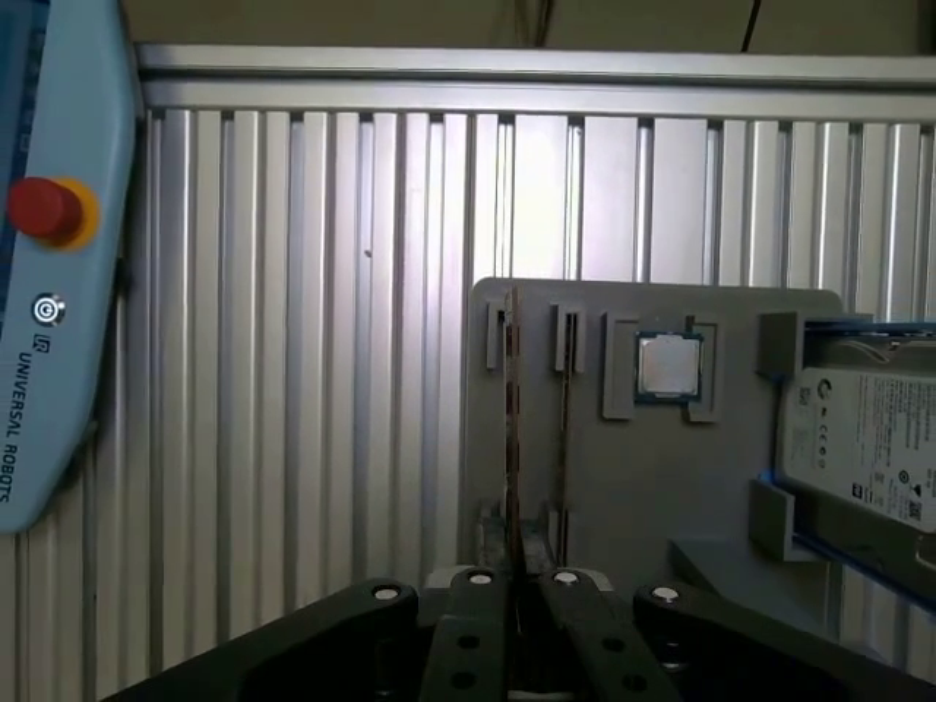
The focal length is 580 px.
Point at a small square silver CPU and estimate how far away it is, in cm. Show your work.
Position in the image: (667, 357)
Opposite edges: (669, 334), (669, 401)
Size in the image = 401 − 334 = 67 px
Physical size ≈ 3.6 cm
Distance = focal length × physical size ÷ size in the image = 580 × 3.6 ÷ 67 = 31.2 cm
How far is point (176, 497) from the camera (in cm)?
33.3
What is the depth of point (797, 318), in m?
0.282
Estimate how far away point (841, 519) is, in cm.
26.2
